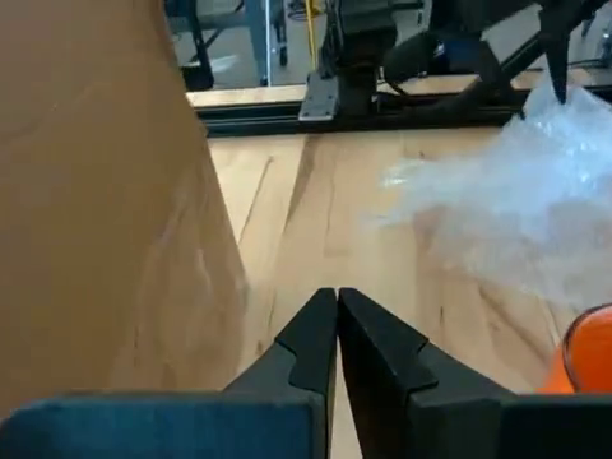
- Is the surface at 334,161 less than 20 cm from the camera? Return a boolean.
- False
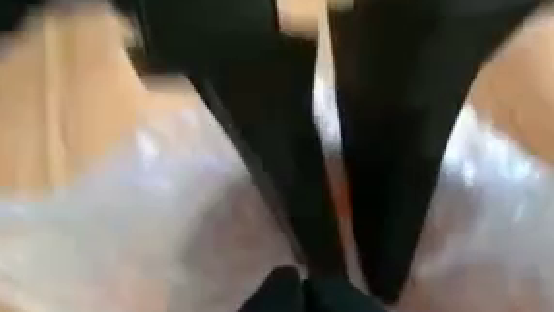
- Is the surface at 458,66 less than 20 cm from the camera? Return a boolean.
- True
